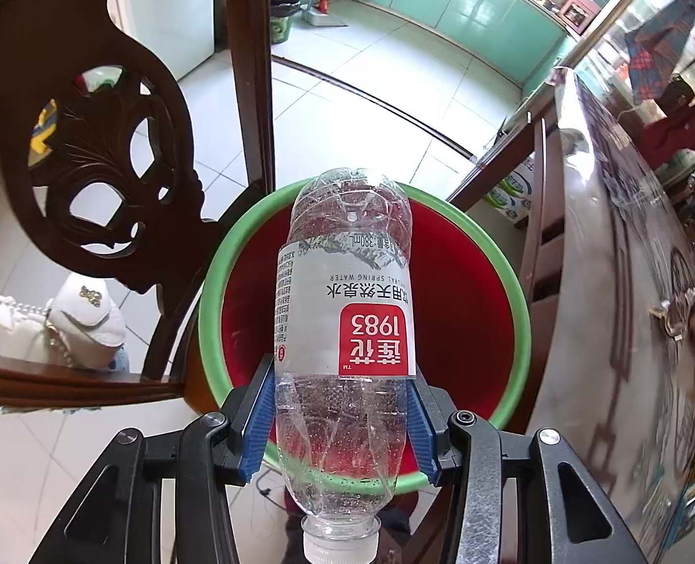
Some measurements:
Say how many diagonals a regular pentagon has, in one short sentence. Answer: A regular pentagon has five diagonals.
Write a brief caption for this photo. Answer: Gripper holding a bottle over a bin
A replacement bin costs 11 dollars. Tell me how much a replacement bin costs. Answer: 11 dollars
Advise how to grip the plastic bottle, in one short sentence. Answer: Grip it gently around the middle, since the thin plastic can easily be crushed.
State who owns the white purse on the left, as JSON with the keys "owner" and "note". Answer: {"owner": null, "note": "The photo can't show who owns the purse."}
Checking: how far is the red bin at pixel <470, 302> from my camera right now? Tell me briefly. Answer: The depth is 26.6 centimeters.
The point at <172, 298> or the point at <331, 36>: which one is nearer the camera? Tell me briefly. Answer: The point at <172, 298>, I think.
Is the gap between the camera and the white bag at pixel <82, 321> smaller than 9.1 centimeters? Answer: No
